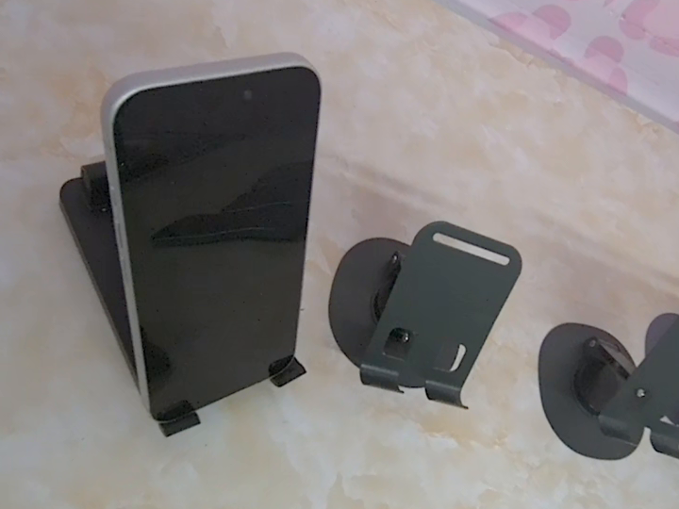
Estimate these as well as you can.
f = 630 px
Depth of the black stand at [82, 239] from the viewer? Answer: 0.315 m
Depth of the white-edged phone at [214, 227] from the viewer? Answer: 0.231 m
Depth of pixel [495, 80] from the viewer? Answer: 0.472 m
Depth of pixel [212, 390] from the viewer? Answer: 0.285 m
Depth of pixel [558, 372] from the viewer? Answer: 0.381 m
